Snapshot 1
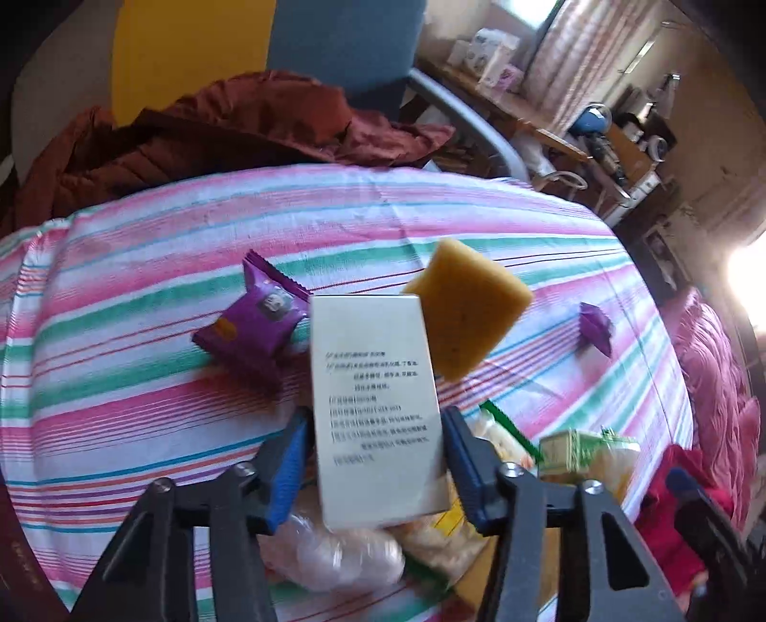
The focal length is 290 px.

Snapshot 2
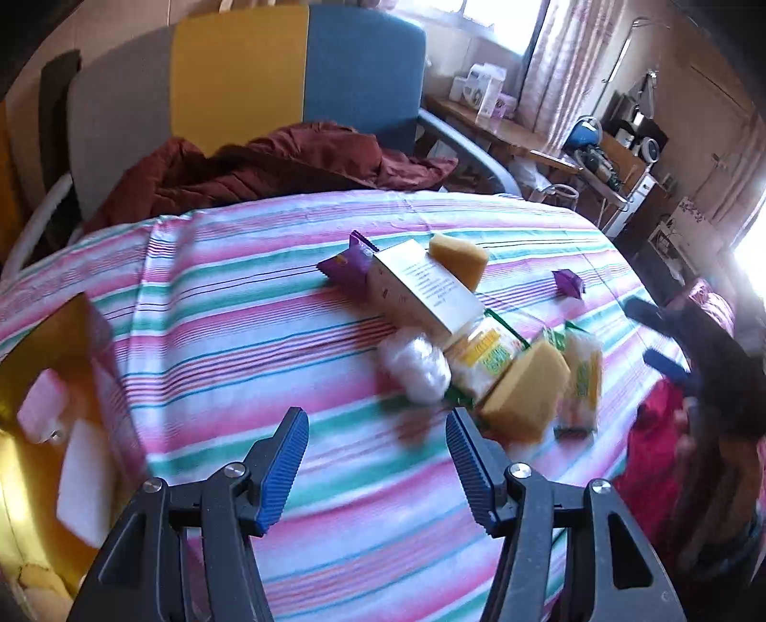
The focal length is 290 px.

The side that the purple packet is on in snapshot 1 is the left.
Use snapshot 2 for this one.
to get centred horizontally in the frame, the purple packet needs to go left.
